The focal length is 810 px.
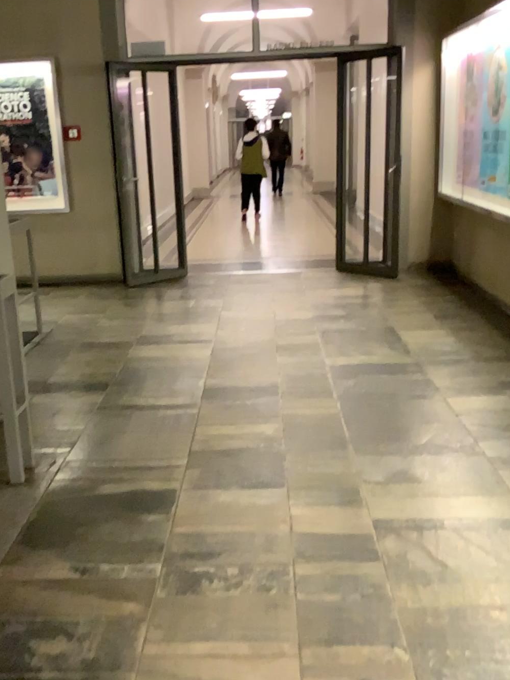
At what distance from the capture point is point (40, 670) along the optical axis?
87.4 inches

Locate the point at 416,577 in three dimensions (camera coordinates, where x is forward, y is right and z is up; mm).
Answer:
(2651, 526, -777)

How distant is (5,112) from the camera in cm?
433

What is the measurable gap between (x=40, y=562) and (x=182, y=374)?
2184 mm

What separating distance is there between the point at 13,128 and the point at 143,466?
2055mm

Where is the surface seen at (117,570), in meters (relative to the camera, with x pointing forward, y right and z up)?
(2.75, -0.47, -0.79)

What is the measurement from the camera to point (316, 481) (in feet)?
11.3

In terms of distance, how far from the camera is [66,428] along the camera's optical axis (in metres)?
4.09

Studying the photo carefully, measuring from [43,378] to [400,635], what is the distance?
10.1 ft

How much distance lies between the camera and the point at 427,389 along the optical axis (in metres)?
4.58

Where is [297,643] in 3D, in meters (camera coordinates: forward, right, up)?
(2.32, 0.12, -0.87)

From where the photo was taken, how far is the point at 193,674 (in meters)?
2.19

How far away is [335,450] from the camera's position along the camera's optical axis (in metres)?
3.77

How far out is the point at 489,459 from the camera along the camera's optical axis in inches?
143

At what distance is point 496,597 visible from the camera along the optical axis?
254 cm
